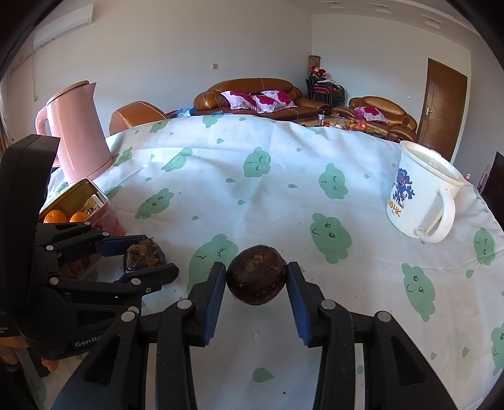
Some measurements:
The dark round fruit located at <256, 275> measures 4 cm across.
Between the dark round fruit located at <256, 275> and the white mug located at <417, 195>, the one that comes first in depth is the dark round fruit.
